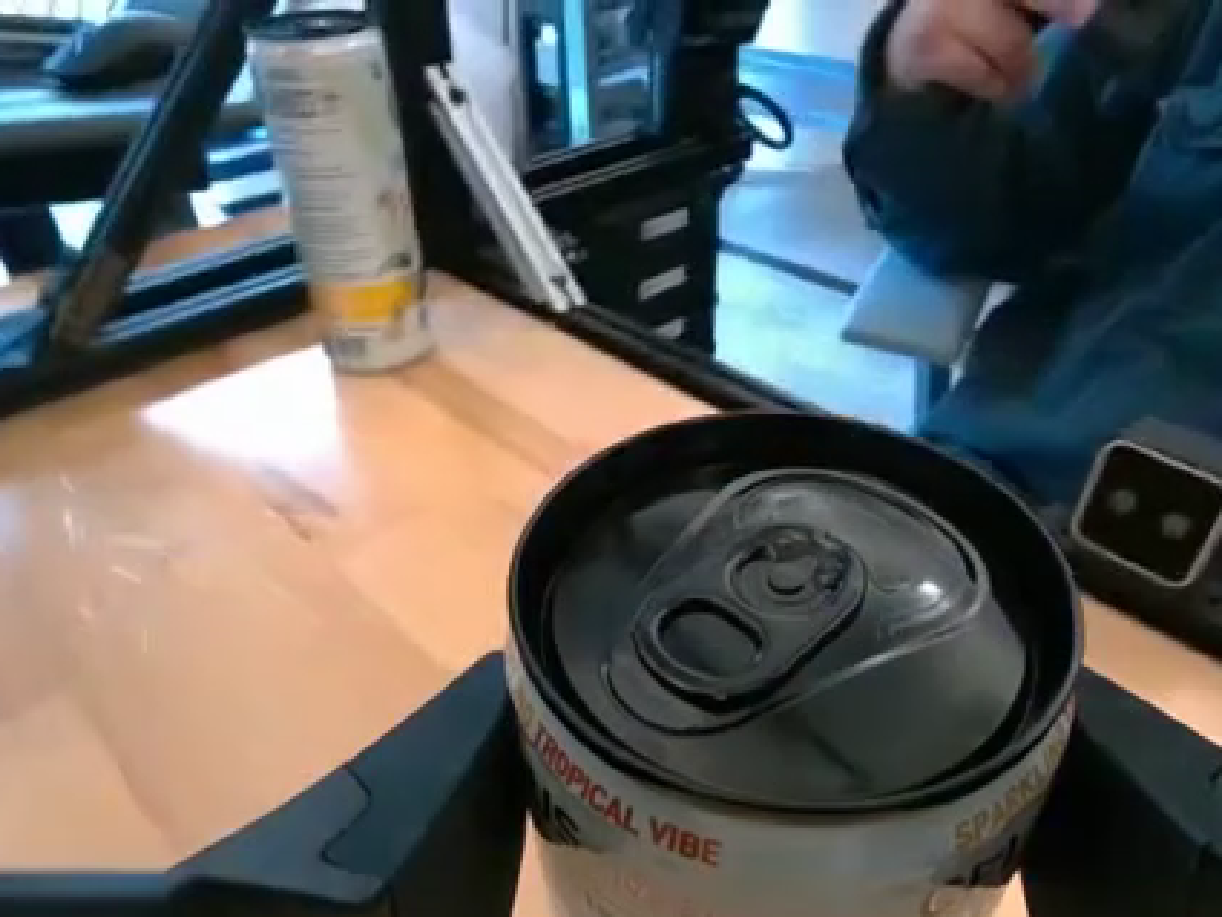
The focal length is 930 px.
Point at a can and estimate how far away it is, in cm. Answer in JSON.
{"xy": [792, 593], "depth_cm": 9.4}
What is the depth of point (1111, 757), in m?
0.076
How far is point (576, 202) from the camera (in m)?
0.633
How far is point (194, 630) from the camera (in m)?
0.326
